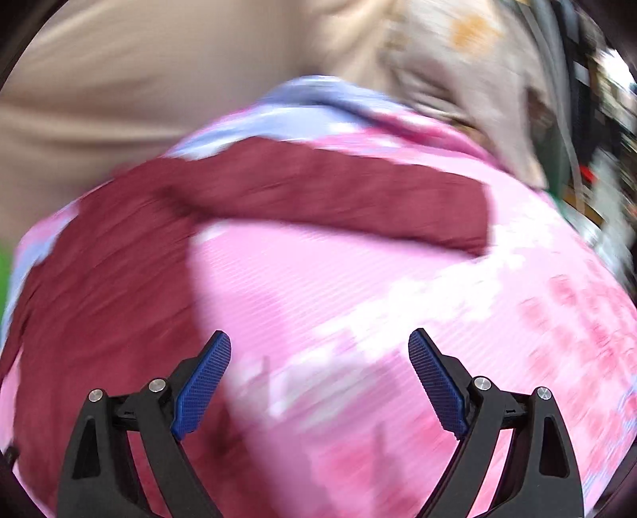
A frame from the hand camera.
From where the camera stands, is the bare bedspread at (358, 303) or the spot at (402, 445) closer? The spot at (402, 445).
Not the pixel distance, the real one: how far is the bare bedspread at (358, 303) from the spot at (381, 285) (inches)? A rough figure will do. Around 1 in.
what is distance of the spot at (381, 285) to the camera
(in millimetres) Around 204 mm.
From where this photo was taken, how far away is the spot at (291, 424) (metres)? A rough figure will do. Around 0.14 m.
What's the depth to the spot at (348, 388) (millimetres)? Around 153 mm.
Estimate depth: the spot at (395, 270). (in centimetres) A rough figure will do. Around 21 cm.
